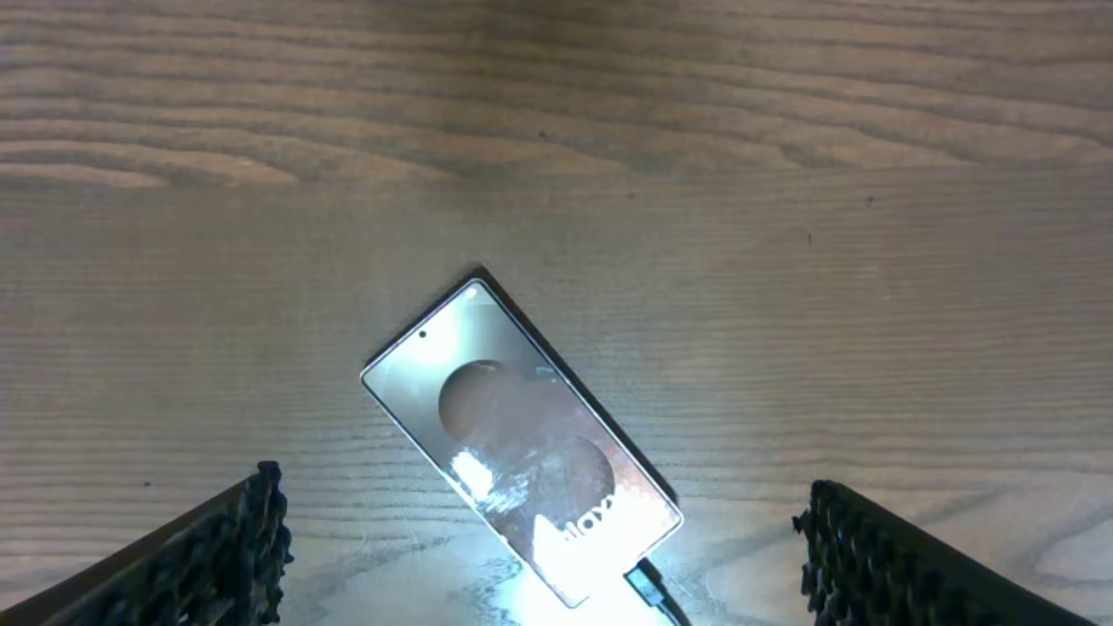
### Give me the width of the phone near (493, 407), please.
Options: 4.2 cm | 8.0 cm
8.0 cm

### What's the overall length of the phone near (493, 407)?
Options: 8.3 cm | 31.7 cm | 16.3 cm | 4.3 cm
16.3 cm

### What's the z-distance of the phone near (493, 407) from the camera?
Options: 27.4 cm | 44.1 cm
27.4 cm

